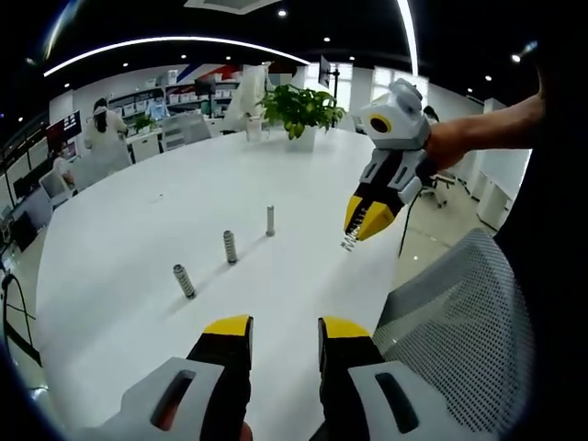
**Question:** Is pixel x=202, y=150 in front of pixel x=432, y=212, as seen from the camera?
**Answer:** yep

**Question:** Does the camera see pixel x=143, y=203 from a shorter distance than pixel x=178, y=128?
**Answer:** yep

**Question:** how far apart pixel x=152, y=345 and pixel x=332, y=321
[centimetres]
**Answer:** about 22.6 centimeters

